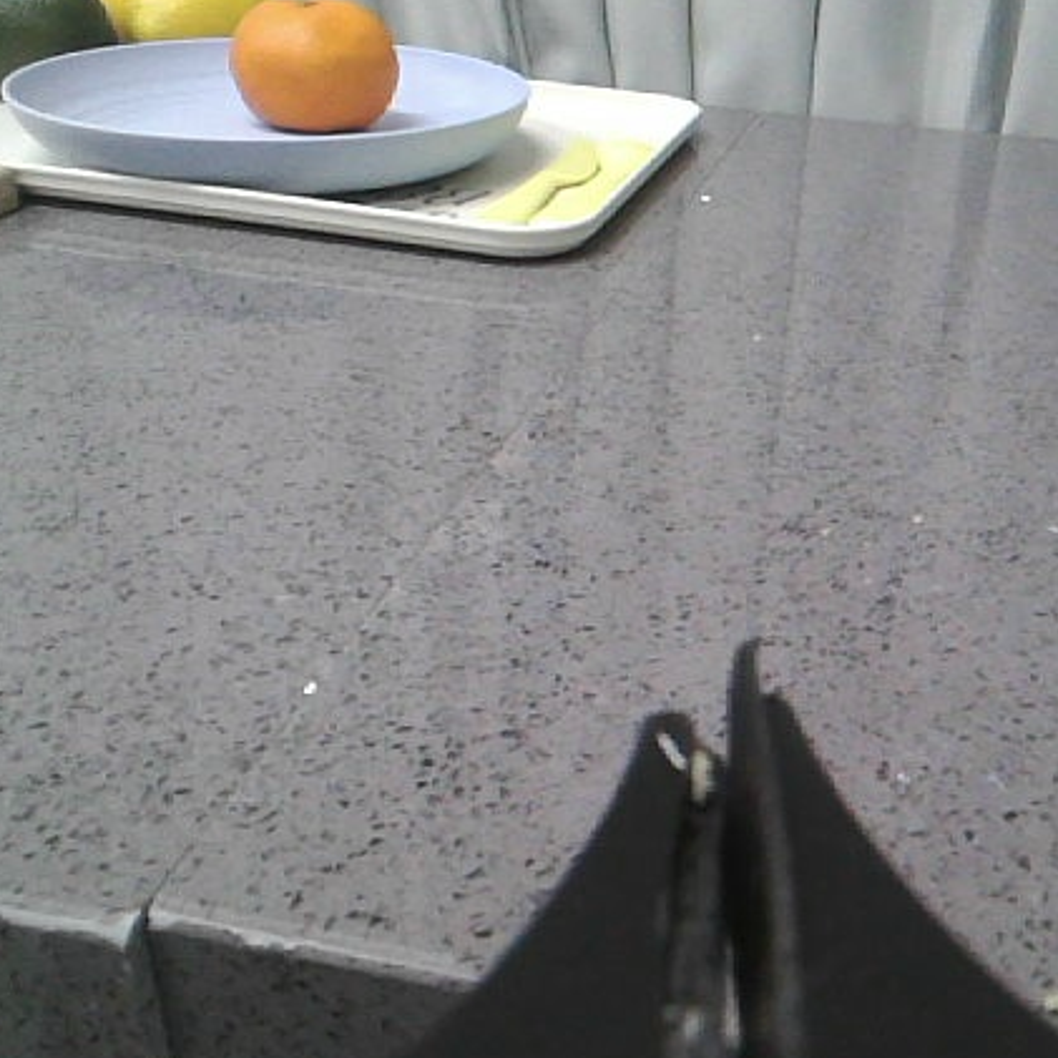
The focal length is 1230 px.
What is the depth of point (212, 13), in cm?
66.7
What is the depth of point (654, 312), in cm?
43.4
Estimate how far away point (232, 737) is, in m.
0.229
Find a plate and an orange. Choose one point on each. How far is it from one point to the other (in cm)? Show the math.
Plate: pixel (157, 109), depth ≈ 61.0 cm
Orange: pixel (312, 59), depth ≈ 55.9 cm
Offset in the image plane ≈ 9.2 cm
Depth offset = 61.0 − 55.9 = 5.1 cm
Distance = √(offset in the image plane² + depth offset²) = √(9.2² + 5.1²) = 10.5 cm
